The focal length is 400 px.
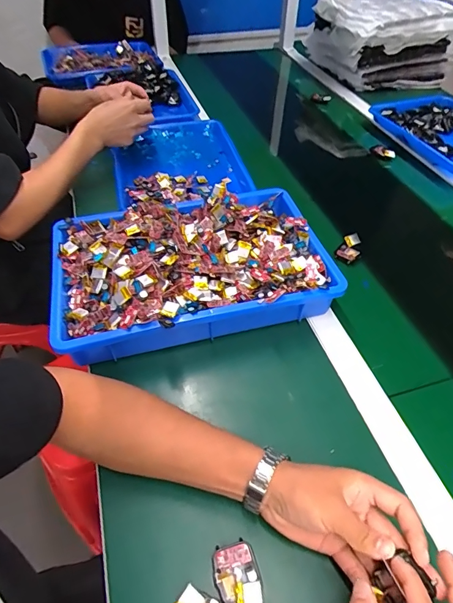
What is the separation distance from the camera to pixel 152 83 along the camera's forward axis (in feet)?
3.253

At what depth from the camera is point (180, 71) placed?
1.406 metres

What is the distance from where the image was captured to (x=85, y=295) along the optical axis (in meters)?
0.505

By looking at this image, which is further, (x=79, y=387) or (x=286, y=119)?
(x=286, y=119)

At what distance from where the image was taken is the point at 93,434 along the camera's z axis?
1.240 feet

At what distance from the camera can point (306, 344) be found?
52.1 cm

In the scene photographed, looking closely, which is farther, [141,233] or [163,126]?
[163,126]

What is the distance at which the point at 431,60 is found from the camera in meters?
1.062

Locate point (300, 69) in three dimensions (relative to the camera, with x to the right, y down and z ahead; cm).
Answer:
(23.6, -73.6, 125.4)

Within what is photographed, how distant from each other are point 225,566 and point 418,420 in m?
0.267

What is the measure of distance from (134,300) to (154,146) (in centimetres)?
54.4

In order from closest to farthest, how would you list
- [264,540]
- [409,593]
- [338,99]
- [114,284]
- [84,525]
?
1. [409,593]
2. [264,540]
3. [114,284]
4. [84,525]
5. [338,99]

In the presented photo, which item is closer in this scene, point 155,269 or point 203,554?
point 203,554

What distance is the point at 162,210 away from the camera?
23.51 inches

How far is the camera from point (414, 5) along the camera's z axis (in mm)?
1010

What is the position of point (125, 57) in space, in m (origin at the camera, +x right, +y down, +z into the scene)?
(-0.298, -0.721, 1.169)

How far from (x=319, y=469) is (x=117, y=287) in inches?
12.09

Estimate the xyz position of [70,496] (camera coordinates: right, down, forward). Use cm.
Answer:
(-33.2, 41.6, 84.3)

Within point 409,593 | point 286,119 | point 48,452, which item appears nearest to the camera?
point 409,593

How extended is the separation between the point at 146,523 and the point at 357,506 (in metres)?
0.194

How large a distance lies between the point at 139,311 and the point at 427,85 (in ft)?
3.636

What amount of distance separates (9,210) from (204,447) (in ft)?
1.718

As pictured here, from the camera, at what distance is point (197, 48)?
1.781 metres
